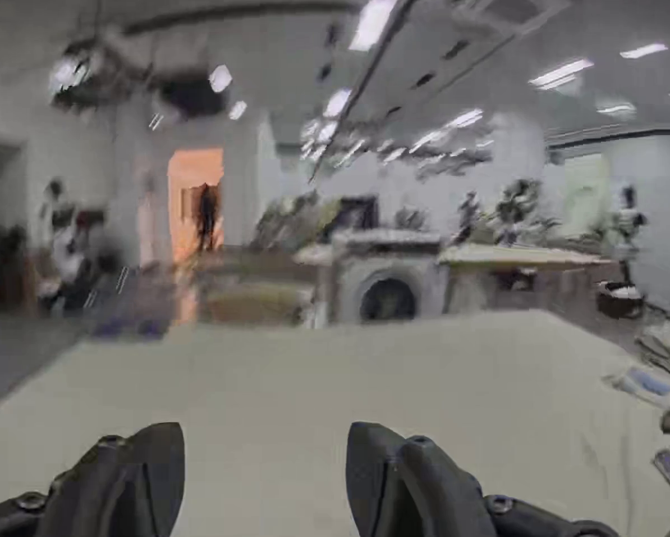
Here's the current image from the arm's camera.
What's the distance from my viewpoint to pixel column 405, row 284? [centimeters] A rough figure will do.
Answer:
185cm
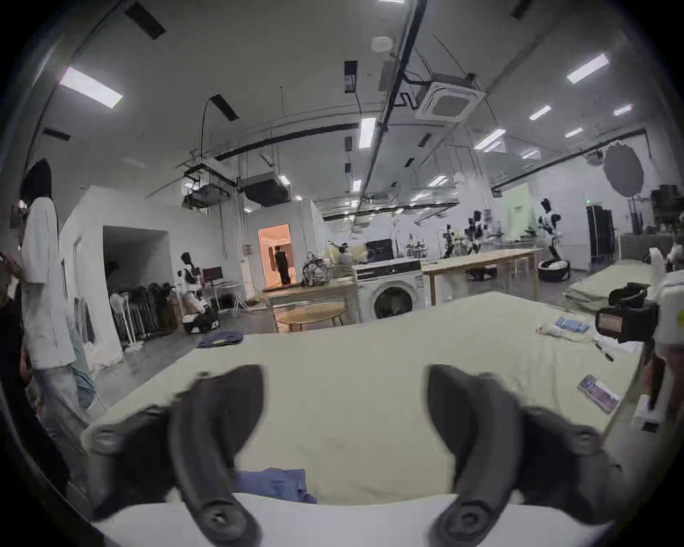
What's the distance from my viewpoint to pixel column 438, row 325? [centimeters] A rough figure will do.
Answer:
94cm
